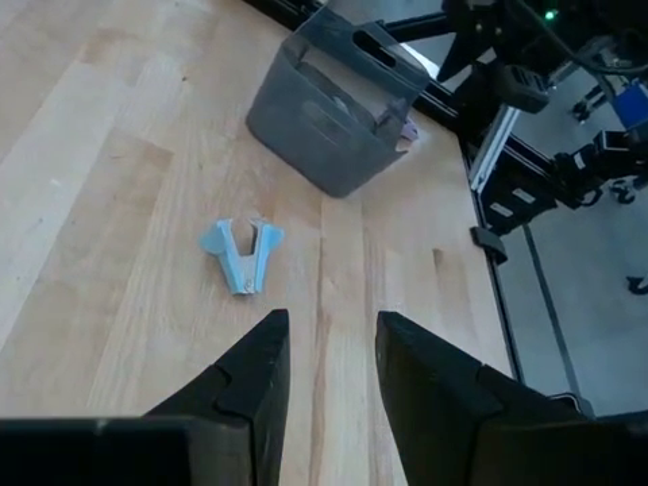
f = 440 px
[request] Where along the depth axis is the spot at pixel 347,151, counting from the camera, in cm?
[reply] 38.3 cm.
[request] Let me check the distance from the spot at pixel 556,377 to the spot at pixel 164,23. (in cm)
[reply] 232.3 cm.
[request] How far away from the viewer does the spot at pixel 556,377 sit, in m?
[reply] 2.163 m.
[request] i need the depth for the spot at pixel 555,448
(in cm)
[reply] 4.6 cm.
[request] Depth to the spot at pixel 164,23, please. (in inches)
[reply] 16.2 in.
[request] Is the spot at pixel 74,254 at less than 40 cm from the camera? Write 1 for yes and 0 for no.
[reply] 1
